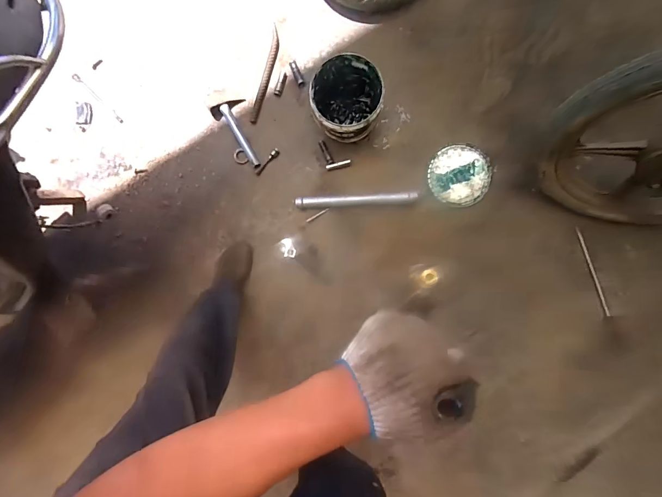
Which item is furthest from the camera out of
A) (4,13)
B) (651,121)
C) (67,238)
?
(67,238)

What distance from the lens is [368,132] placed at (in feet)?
3.554

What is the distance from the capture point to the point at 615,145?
86.5cm

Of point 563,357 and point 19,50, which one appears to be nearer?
point 19,50

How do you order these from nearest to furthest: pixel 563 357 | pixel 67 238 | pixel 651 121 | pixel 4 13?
pixel 4 13 → pixel 651 121 → pixel 563 357 → pixel 67 238

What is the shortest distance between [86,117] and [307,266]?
2.935 feet

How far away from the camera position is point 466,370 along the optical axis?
1.106 meters

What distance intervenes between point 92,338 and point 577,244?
4.946 ft

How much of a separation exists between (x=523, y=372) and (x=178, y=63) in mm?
1502

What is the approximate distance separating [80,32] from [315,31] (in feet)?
2.600

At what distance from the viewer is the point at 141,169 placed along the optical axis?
114.8cm

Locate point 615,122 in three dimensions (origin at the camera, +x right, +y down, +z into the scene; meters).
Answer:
(0.709, -0.314, 0.861)

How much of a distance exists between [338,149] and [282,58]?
357 millimetres

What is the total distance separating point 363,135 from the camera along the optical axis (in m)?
1.079

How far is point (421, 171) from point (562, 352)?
67.5 cm

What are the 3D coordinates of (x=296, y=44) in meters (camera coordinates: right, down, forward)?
(-0.114, -0.673, 1.143)

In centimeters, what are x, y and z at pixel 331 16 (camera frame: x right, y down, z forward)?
(0.1, -76.4, 114.2)

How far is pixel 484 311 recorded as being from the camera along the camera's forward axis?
1.099 metres

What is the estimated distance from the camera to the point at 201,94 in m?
1.147

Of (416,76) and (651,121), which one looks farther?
(416,76)

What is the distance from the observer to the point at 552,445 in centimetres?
106.5

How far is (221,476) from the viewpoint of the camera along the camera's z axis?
0.889ft

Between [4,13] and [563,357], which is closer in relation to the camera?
[4,13]
